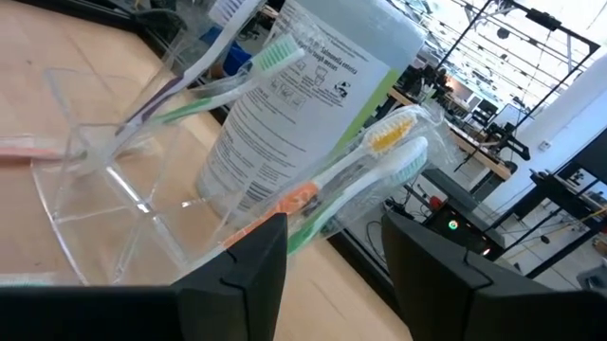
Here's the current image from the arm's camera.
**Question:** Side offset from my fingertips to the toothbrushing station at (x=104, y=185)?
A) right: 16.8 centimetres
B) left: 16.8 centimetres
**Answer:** B) left: 16.8 centimetres

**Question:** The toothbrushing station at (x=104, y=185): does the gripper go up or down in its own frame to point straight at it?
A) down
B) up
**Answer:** A) down

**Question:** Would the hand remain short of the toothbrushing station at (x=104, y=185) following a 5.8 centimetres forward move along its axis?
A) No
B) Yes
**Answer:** B) Yes

